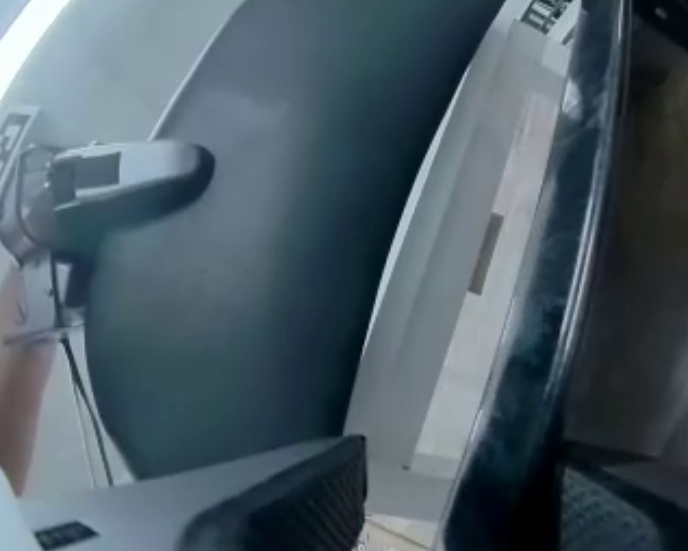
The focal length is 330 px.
* **depth of the point at (150,174) (mm):** 175
* **the point at (257,133) distance to camera (mm):** 194
* **the point at (385,391) distance from the point at (472,133) (mm):** 236
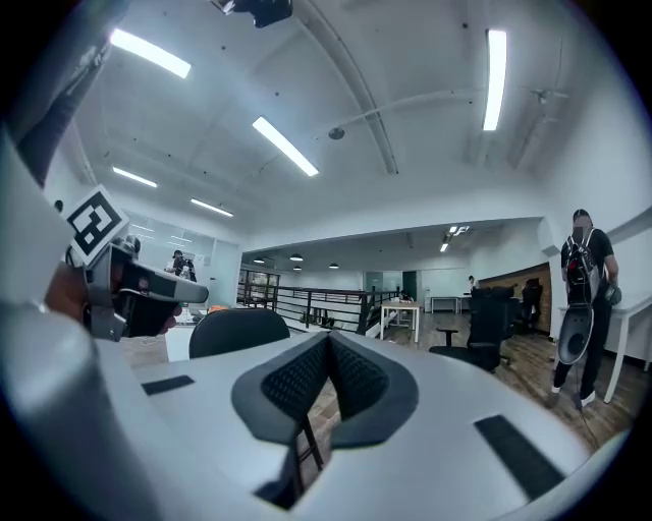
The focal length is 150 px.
* **depth of the point at (449,188) (mm):** 2307
* **the point at (350,220) distance to camera (mm):** 3428
* **the point at (350,220) distance from the point at (396,222) (mm):** 1036
